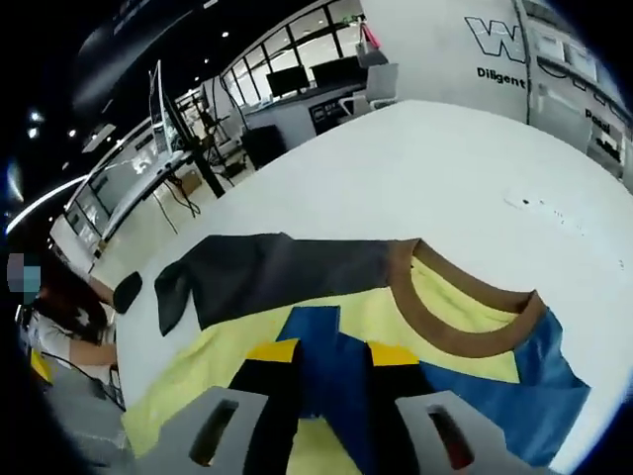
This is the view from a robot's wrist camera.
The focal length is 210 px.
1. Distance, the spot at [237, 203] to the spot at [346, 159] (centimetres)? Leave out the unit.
20.9
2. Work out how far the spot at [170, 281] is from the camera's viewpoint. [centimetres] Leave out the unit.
23.2
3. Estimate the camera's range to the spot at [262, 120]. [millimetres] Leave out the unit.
2044
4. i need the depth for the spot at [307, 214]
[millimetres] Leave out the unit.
262
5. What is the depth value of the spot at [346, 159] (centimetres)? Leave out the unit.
34.9
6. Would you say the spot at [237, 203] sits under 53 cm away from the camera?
Yes.
